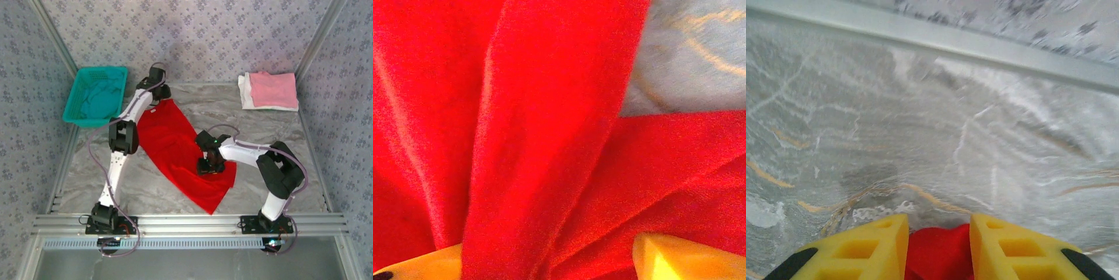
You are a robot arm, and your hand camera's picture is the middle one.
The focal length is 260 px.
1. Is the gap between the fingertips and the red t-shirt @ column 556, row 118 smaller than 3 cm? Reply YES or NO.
NO
